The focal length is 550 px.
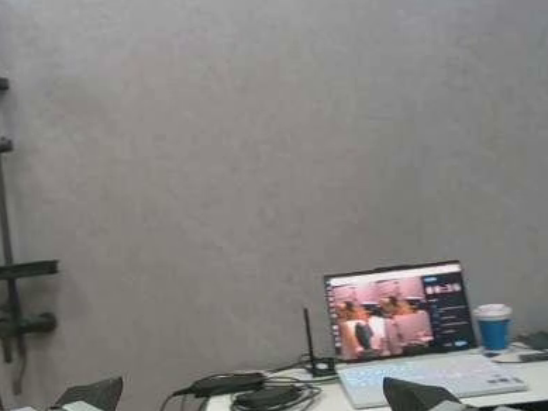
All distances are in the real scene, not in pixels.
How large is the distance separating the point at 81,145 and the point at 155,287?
472 millimetres

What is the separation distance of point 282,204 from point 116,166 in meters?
0.496

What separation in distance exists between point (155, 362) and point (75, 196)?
543 millimetres

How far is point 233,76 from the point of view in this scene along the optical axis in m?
1.619

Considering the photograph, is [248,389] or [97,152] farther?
[97,152]

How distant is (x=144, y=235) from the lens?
1583 millimetres

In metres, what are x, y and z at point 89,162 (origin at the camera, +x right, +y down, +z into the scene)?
(-0.541, -0.126, 1.596)

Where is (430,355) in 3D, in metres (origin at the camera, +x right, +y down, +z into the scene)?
(0.381, 0.368, 1.351)

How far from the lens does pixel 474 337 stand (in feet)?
4.461

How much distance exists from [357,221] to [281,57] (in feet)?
1.698

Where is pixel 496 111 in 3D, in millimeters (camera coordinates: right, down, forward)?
(618, -258, 1625)

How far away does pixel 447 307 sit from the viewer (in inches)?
54.52

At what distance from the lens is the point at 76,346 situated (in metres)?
1.556

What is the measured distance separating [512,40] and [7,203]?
59.76 inches

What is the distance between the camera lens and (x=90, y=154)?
62.88 inches

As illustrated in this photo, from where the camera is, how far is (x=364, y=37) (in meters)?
1.633

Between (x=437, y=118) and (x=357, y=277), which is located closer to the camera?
(x=357, y=277)

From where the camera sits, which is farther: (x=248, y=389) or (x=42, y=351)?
(x=42, y=351)

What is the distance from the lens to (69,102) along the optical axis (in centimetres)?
160.7

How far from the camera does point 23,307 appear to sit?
1.561 m

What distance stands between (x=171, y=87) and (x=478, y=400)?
1.138m
